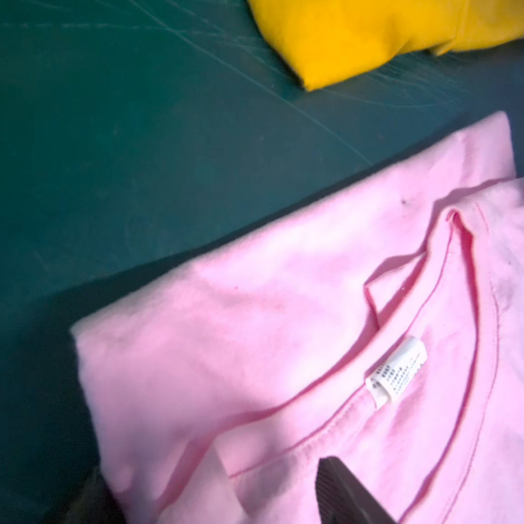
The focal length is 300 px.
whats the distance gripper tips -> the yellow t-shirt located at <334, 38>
152 millimetres
